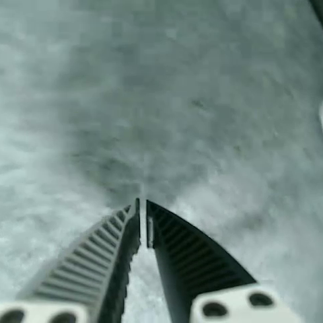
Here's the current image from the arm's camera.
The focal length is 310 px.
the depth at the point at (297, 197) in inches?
4.6
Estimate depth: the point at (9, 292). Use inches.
5.2
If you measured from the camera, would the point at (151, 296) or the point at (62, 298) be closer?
point at (62, 298)
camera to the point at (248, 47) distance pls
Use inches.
3.7
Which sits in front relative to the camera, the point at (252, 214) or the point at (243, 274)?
point at (243, 274)
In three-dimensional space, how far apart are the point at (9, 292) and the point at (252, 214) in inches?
4.2
